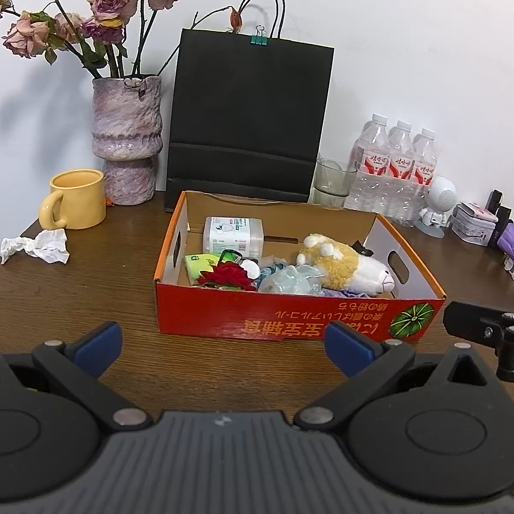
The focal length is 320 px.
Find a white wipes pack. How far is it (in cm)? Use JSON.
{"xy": [232, 237], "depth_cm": 43.5}
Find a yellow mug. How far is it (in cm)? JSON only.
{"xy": [76, 205], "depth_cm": 46.9}
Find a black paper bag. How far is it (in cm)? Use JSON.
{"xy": [247, 122], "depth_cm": 49.7}
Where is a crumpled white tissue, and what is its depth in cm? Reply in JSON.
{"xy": [36, 248], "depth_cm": 41.2}
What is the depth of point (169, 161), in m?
0.532
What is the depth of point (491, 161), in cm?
58.6
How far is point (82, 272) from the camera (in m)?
0.400
